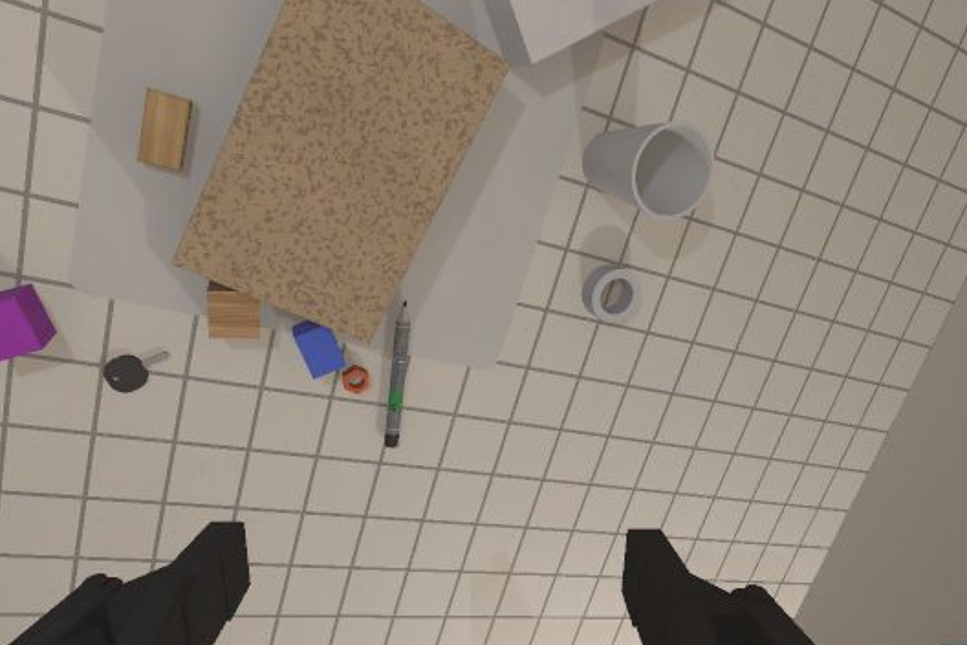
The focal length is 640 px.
Input: Which is closer to your fingertips, the box seen at 339,147 or the key seen at 130,371?
Output: the box
Input: how much do we translate the arm in the plane perpendicular to the gripper's axis to target point 70,112
Answer in centimeters.
Output: 24.3 cm to the left; 12.5 cm up
Input: If we only count the gripper's forward direction, how far is the nut seen at 358,385 from the fingertips (centimeters)?
Output: 34.4 cm
Input: How far away along the pointing direction is the block seen at 231,314 from the gripper fingertips (centimeters)?
Output: 28.3 cm
